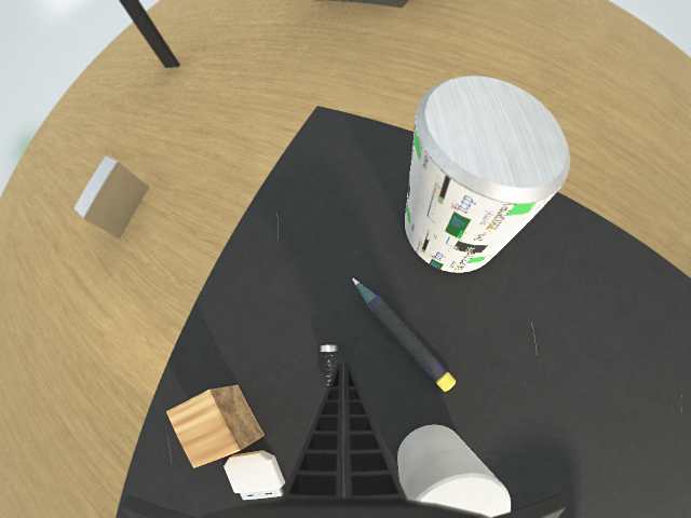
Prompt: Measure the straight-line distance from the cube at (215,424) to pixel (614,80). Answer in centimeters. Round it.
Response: The distance is about 246 centimeters.

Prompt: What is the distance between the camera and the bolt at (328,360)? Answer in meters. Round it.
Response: Estimated at 0.19 meters.

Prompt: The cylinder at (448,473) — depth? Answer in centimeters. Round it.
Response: It's 9 centimeters away.

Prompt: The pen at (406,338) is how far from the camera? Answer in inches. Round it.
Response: Maybe 7 inches.

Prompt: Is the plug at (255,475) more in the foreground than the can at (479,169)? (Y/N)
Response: N

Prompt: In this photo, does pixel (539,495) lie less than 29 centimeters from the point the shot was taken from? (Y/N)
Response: Y

